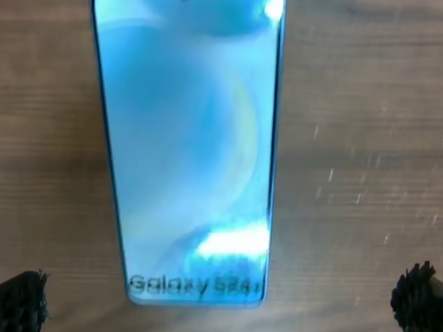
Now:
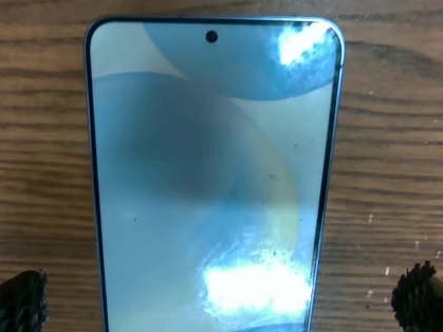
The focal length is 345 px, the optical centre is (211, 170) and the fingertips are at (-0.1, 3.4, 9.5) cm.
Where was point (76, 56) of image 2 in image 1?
[83, 7]
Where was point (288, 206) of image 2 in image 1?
[250, 134]
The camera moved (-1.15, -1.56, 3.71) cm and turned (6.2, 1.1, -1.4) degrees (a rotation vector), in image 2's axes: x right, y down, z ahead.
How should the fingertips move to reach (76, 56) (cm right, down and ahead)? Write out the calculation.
In image 1: (83, 7)
Lens distortion: small
Corrected for the turn = (83, 7) rotated by (-6.2, -1.1, 1.4) degrees = (85, 47)
Parallax in x = 85 − 76 = 9 px, too small to triangulate
Depth ≈ 11.0 cm
Right of the camera = (x − centre x) × depth ÷ focal length = (76 − 211) × 11.0 ÷ 345 = -4.3 cm
Down from the camera = (y − centre y) × depth ÷ focal length = (56 − 170) × 11.0 ÷ 345 = -3.6 cm
Offset = (right, down, depth) − fingertips = (-4.3, -3.6, 11.0) − (-0.1, 3.4, 9.5) = (-4.2, -7.0, 1.5) cm
Between the fingers? no
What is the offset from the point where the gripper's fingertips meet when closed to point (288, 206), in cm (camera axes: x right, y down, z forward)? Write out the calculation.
In image 1: (250, 134)
Lens distortion: small
Corrected for the turn = (250, 134) rotated by (-6.2, -1.1, 1.4) degrees = (244, 172)
Parallax in x = 244 − 288 = -44 px
Pixels from centre = 244 − 211 = 33 px
Depth = (focal length × move right − pixels from centre × move ahead) ÷ parallax = (345 × (-1.15) − 33 × 3.71) ÷ (-44) = (-396.75 − 122.43) ÷ (-44) = -519.18 ÷ (-44) = 11.8 cm
Right of the camera = (x − centre x) × depth ÷ focal length = (288 − 211) × 11.8 ÷ 345 = 2.6 cm
Down from the camera = (y − centre y) × depth ÷ focal length = (206 − 170) × 11.8 ÷ 345 = 1.2 cm
Offset = (right, down, depth) − fingertips = (2.6, 1.2, 11.8) − (-0.1, 3.4, 9.5) = (2.7, -2.2, 2.3) cm
Between the fingers? no
